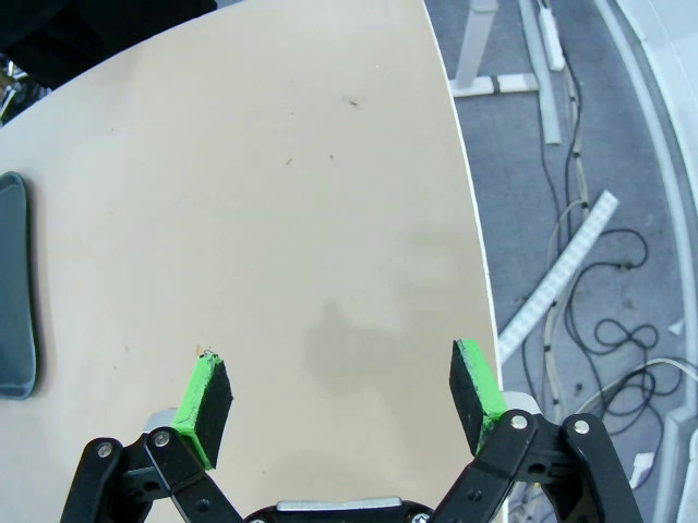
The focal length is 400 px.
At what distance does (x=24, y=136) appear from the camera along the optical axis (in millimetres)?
372

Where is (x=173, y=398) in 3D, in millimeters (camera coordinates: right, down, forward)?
(-146, 105, 288)

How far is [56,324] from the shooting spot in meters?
0.32

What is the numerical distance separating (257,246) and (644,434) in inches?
50.36

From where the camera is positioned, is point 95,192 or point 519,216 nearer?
point 95,192

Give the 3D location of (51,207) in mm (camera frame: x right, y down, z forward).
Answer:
(-330, -68, 340)

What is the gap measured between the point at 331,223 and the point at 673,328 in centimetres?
122.6

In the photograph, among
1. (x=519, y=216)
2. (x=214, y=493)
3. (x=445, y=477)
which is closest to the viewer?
(x=214, y=493)

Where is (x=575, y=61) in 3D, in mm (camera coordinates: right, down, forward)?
(754, -710, 1072)

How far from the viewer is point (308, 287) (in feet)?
0.91

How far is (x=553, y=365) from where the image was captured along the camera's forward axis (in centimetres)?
100.8

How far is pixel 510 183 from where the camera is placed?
3.550 feet

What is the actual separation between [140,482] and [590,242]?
3.968 feet

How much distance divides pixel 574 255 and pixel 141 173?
1093 millimetres

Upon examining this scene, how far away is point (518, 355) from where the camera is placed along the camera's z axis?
3.377ft

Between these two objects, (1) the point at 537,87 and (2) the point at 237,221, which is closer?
(2) the point at 237,221

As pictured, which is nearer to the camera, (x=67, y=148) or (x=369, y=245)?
(x=369, y=245)

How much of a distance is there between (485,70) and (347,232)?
3.719 ft

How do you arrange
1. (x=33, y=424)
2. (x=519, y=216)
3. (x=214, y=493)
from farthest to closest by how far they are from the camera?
1. (x=519, y=216)
2. (x=33, y=424)
3. (x=214, y=493)

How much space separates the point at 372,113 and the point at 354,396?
206 millimetres

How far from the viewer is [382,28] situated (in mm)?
291

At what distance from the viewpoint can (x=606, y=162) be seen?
1031 mm

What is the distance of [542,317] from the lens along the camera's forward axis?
1026mm
